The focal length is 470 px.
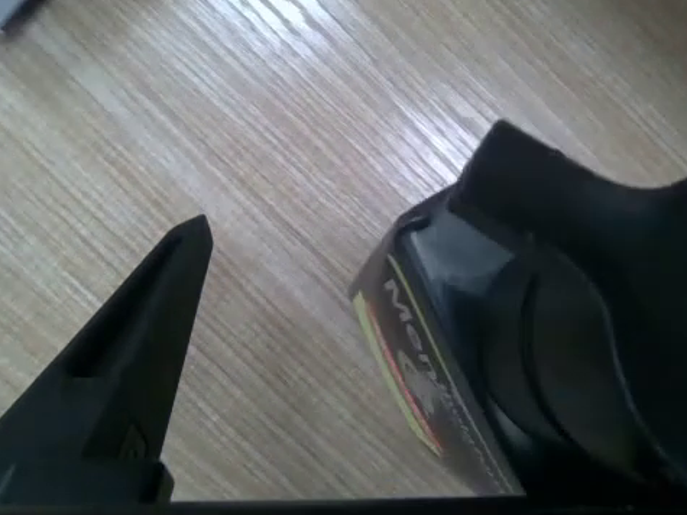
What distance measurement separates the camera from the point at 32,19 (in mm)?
175

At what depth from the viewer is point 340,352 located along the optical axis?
0.588 feet

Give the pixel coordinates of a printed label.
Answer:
(417,353)

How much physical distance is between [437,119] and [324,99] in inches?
1.65

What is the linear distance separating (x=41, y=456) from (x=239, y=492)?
133 mm

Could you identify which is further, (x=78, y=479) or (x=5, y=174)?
(x=5, y=174)

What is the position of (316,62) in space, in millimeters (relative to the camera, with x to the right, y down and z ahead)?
(-10, -71, 173)

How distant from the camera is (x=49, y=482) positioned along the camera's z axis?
0.06m

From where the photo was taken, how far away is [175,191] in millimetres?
177

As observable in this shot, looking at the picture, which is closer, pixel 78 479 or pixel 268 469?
pixel 78 479

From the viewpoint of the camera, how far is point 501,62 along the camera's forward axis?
0.17 metres

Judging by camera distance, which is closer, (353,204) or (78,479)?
(78,479)

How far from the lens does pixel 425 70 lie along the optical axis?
0.565 ft

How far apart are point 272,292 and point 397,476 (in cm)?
8.5

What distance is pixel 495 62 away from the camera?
171 millimetres

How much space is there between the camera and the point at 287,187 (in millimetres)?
176

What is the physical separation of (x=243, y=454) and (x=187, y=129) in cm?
12.4

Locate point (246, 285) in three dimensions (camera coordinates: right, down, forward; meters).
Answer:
(-0.036, 0.010, 0.179)
